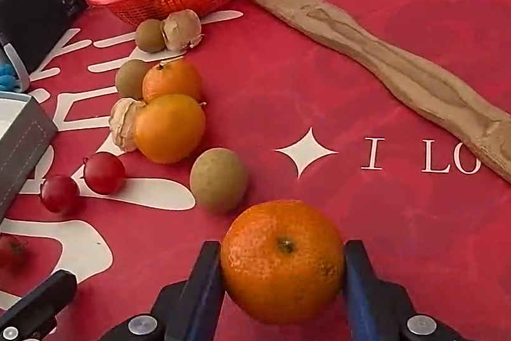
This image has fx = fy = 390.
To keep the long wooden stick located at (499, 136) from colliding with the mandarin located at (283, 260), which sideways direction in the image should it not be moved, right or left?
Answer: left
To find the long wooden stick located at (499, 136) in the image after spotting the mandarin located at (283, 260), should I look left or right?
Answer: right
Which wording, farther from or closer to, turns 'the long wooden stick located at (499, 136) is ___ the lens than the mandarin located at (283, 260)' into a correct statement?
Answer: farther from
If the mandarin located at (283, 260) and the long wooden stick located at (499, 136) swapped places, would the mandarin located at (283, 260) end up farther from the camera than it is now?
Answer: yes
If the photo were read like a map with north at the top, which of the mandarin located at (283, 260) or the long wooden stick located at (499, 136) would be further north?
Answer: the long wooden stick
